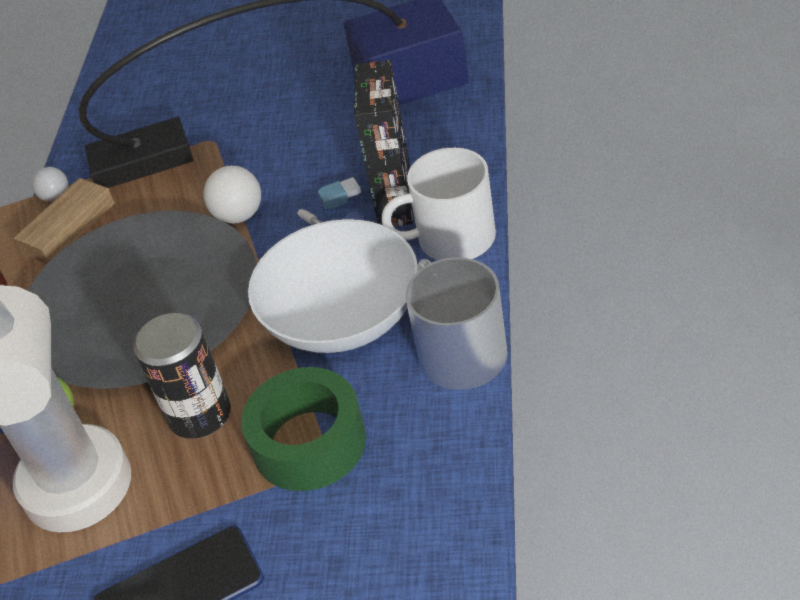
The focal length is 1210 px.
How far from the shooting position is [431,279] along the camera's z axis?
1.211 m

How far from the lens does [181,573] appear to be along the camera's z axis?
3.602ft

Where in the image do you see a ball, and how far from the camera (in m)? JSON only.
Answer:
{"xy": [49, 183], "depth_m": 1.479}

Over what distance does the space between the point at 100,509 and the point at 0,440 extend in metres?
0.172

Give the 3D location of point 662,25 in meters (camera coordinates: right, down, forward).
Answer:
(0.625, -0.654, 2.890)

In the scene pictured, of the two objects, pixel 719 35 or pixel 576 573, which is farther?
pixel 719 35

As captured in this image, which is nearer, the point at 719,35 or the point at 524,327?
the point at 524,327

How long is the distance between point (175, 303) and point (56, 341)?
134mm

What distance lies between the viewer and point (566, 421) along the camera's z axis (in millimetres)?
2128

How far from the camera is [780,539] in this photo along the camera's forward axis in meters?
1.908

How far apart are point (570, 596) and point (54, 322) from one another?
3.137 ft

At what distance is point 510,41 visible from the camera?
2.937 metres

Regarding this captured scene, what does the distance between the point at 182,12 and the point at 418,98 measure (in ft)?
1.460

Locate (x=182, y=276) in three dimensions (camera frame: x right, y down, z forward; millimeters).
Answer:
(-246, -27, 1375)

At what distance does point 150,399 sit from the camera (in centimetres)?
125.8

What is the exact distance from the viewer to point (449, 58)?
4.970 ft

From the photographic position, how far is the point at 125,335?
132.3 cm

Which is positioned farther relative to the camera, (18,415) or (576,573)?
(576,573)
